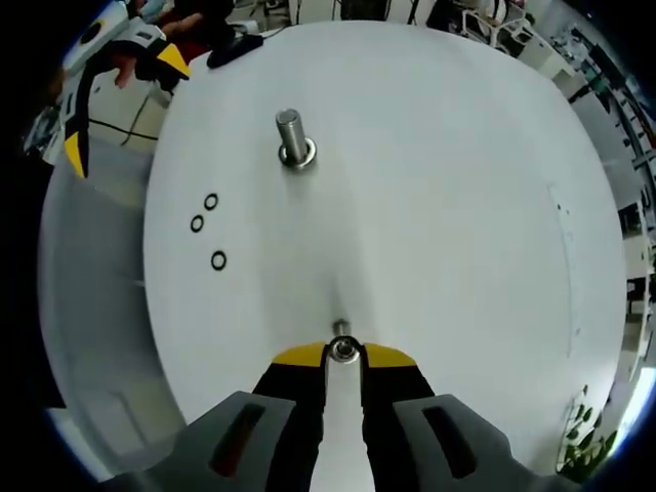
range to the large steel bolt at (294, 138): 15.2 cm
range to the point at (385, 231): 18.7 cm
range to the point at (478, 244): 18.5 cm
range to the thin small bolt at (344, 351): 12.0 cm
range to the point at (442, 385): 16.4 cm
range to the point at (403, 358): 8.7 cm
